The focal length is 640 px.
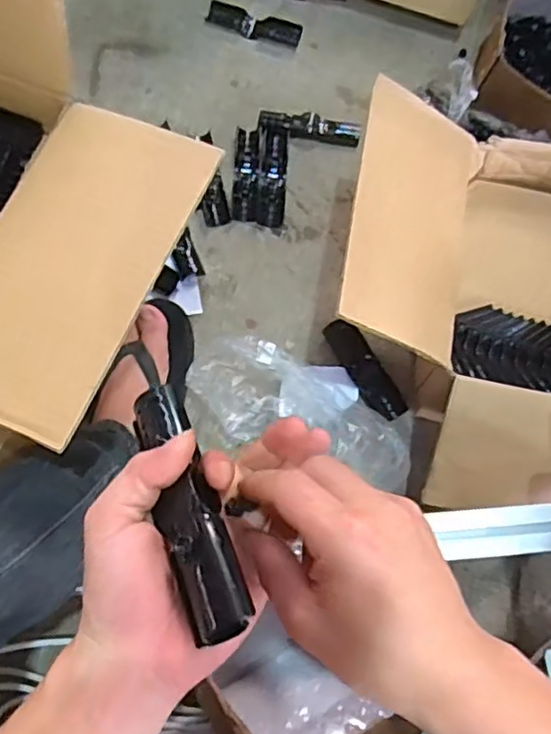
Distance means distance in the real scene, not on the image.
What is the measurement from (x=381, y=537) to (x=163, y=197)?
12.46 inches

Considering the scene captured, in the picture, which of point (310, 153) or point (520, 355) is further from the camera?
point (310, 153)

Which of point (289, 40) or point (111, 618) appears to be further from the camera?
point (289, 40)

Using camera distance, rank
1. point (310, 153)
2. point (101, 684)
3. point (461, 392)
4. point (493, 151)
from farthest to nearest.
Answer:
1. point (310, 153)
2. point (493, 151)
3. point (461, 392)
4. point (101, 684)

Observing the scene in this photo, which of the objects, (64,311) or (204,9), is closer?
(64,311)

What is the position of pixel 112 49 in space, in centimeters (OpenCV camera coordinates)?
(-22.3, -43.1, 89.8)

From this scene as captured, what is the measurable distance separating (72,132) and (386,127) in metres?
0.294

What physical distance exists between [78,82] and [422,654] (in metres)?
0.846

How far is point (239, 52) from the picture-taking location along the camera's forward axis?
910 millimetres

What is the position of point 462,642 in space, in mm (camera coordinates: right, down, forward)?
(79, 116, 267)

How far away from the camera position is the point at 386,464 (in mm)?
672

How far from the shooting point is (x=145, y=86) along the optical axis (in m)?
0.897

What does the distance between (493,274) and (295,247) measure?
0.773ft

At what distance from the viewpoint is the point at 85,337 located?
1.456ft

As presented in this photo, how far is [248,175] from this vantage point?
83.0 centimetres

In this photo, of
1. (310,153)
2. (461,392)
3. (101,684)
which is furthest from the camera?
(310,153)

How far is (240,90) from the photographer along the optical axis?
0.888 m

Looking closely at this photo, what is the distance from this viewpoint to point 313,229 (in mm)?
817

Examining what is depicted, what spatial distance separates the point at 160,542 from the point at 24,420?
6.57 inches

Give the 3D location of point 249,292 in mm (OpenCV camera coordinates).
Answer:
(-32, -89, 790)

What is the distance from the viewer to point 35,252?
474 mm

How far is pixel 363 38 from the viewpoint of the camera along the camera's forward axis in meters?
0.920

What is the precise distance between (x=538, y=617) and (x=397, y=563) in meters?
0.503
